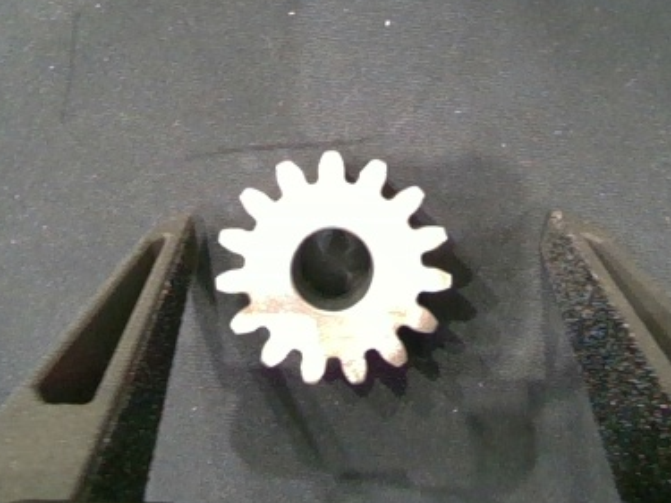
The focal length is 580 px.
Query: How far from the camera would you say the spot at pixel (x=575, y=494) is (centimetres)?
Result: It's 13.2 cm away.
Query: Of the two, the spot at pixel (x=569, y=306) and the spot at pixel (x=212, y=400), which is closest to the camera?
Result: The spot at pixel (x=569, y=306) is the nearer one.
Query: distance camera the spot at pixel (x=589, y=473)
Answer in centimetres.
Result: 13.2 cm.
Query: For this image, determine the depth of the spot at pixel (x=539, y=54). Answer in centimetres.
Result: 12.6 cm from the camera.
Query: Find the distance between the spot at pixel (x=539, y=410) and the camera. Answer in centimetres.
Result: I'd say 13.1 cm.
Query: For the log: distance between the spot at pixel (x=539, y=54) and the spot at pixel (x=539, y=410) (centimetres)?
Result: Roughly 7.8 cm.
